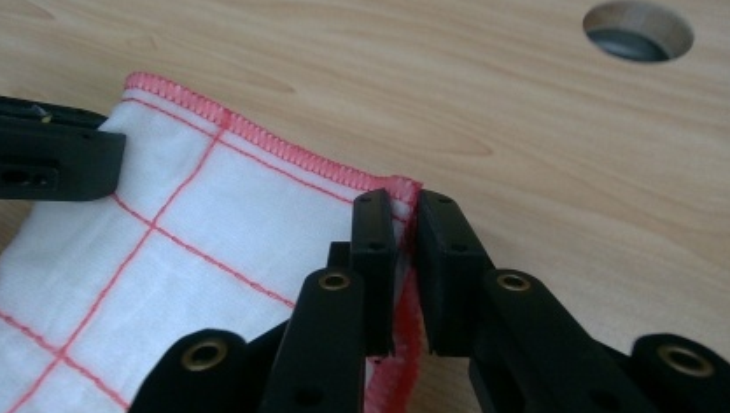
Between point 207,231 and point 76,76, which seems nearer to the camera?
point 207,231

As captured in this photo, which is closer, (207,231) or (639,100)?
(207,231)

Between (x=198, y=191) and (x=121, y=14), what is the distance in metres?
0.18

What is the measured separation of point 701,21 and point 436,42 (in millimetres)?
131

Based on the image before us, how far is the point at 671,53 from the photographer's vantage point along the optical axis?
0.20m

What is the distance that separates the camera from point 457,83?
0.595 feet

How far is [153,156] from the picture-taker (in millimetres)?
128

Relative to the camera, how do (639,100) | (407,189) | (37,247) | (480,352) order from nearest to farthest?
1. (480,352)
2. (407,189)
3. (37,247)
4. (639,100)

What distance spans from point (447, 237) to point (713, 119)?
6.30 inches

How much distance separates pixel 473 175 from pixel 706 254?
0.08m

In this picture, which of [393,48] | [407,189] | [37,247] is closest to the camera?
[407,189]

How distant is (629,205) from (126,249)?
17.6 cm

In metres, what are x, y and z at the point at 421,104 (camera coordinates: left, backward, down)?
(-0.026, -0.176, -0.047)

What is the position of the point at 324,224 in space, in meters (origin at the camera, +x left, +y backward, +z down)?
(0.011, -0.109, 0.005)

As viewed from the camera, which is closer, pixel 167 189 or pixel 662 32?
pixel 167 189

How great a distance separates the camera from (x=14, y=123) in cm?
11.5

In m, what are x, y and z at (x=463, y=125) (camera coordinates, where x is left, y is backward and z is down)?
(-0.043, -0.168, -0.036)

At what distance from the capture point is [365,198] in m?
0.10

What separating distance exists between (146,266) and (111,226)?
0.070ft

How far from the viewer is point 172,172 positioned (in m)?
0.13

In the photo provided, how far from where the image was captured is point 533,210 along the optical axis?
0.14 meters

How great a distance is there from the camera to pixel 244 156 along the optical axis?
0.420 ft

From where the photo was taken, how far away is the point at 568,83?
17.6 centimetres
